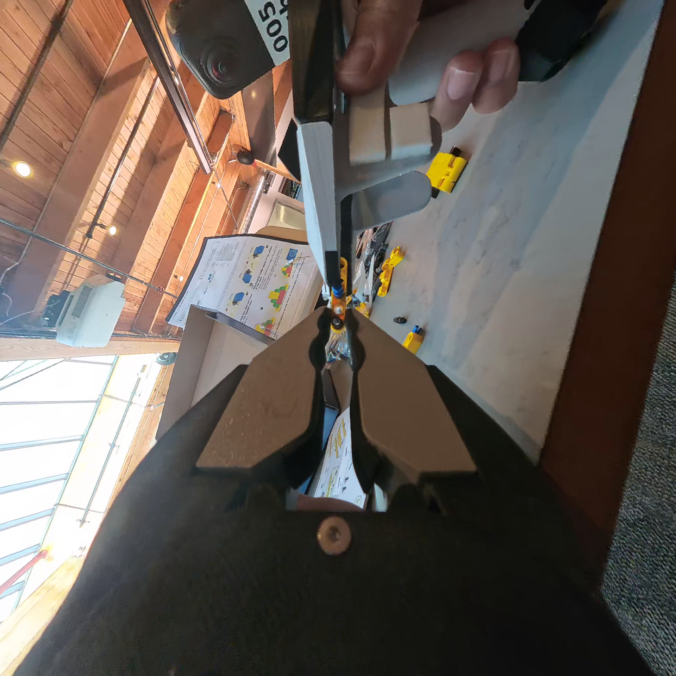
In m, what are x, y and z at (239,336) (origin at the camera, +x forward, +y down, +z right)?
(0.587, -0.004, -0.203)

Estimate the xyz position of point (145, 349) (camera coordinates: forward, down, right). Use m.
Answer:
(4.747, 0.186, -3.227)

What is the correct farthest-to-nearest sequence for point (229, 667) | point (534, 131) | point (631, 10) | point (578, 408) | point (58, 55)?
point (58, 55), point (534, 131), point (631, 10), point (578, 408), point (229, 667)

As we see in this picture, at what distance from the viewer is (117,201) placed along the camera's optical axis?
3779mm

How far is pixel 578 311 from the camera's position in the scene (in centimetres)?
8.8

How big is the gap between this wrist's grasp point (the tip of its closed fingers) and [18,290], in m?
4.122

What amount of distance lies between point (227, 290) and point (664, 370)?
3.422ft

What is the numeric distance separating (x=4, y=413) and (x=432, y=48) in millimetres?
6518

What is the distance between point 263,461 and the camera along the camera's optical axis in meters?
0.066

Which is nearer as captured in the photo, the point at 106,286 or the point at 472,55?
the point at 472,55

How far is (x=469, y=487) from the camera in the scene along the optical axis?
0.061 metres

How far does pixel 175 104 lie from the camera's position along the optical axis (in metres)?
3.513

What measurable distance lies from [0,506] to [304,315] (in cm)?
680.1

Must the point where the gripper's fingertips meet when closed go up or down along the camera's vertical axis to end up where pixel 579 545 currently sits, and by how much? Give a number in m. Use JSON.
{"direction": "down", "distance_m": 0.053}

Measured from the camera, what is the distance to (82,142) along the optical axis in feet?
9.597

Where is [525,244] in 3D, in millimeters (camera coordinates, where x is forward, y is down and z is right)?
(121, -40, 80)

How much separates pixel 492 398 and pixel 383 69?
0.137 metres

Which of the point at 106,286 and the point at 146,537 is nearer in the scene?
the point at 146,537

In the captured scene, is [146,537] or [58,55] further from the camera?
[58,55]

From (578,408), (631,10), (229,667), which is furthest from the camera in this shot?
(631,10)

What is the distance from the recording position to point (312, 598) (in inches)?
1.69

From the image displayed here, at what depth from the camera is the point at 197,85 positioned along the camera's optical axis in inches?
163.63

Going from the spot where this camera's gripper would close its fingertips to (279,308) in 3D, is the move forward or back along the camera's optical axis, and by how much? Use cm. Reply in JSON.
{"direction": "forward", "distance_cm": 50.5}

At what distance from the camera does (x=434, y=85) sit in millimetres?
140

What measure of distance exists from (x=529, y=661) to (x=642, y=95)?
155 millimetres

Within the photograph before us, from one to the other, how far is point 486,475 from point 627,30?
17.4cm

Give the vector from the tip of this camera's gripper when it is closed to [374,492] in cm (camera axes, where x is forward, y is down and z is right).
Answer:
(1.8, 10.7, 2.2)
